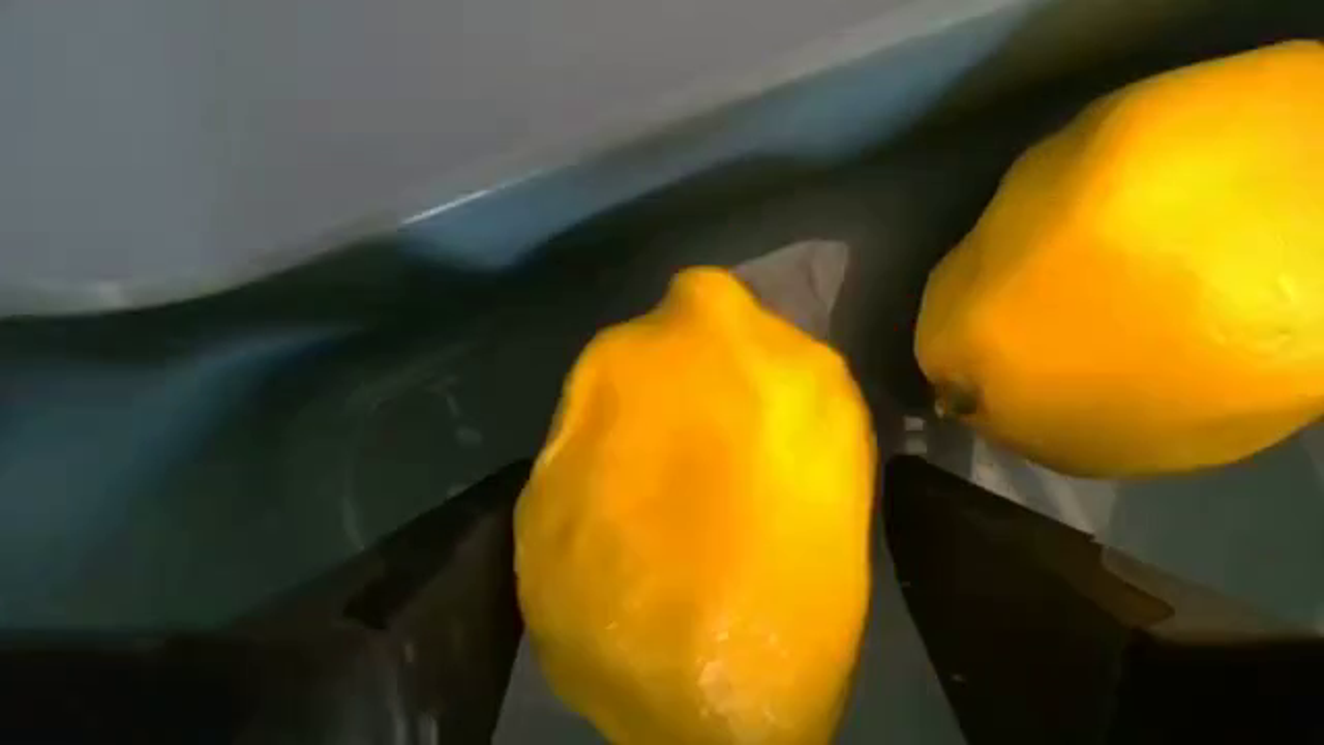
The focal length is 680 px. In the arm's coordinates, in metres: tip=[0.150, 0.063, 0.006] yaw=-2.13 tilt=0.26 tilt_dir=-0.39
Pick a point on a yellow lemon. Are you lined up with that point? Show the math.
Yellow lemon: pixel (694, 516)
Going straight down, the gripper lands at: (725, 487)
Gap right in the picture ≈ -0.005 m
Gap up in the picture ≈ 0.005 m (as if seen from straight overhead; perspective puts the point's pixel below the landing spot)
Picture right, in the arm's axes = (cos(yaw), sin(yaw)) = (cos(-2.13), sin(-2.13)) = (-0.531, -0.848)
Picture up, in the arm's axes = (-sin(yaw), cos(yaw)) = (0.848, -0.531)
Move = gap right × picture right + gap up × picture up = -0.005 × (-0.531, -0.848) + 0.005 × (0.848, -0.531) = (0.007, 0.002) m
Goal = tip + move = (0.150, 0.063) + (0.007, 0.002) = (0.157, 0.065) m
Length of the move = √(0.007² + 0.002²) = 0.007 m
Lined up (within 0.02 m)? 0.007 < 0.02, so yes
